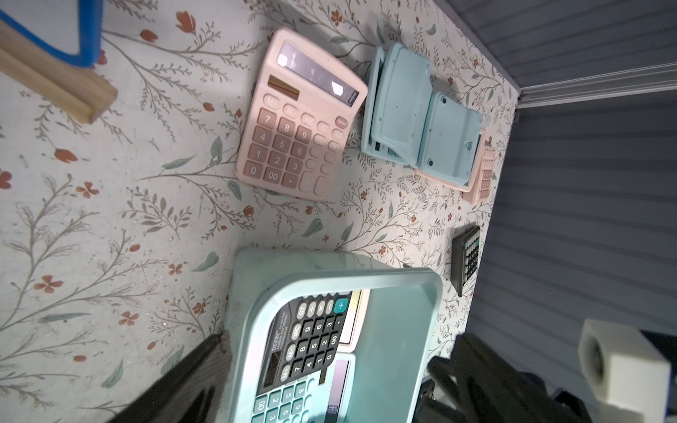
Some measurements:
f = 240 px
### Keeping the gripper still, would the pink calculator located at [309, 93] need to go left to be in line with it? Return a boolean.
false

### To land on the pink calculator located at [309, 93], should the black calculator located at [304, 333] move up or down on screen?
up

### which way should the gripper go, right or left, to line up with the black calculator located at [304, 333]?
left

